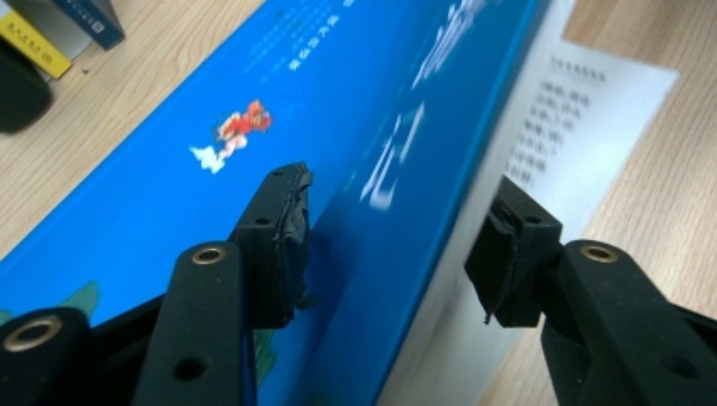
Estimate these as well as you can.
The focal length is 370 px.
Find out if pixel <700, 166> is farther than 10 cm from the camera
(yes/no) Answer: yes
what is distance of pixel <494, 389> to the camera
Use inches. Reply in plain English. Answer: The camera is separated from pixel <494, 389> by 4.9 in.
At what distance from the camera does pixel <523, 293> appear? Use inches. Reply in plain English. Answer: The camera is separated from pixel <523, 293> by 3.0 in.
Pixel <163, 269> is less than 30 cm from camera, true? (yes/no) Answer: yes
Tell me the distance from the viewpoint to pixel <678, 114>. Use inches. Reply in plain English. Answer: Pixel <678, 114> has a depth from the camera of 5.9 in.
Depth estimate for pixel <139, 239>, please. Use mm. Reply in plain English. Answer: Pixel <139, 239> is at a depth of 133 mm.
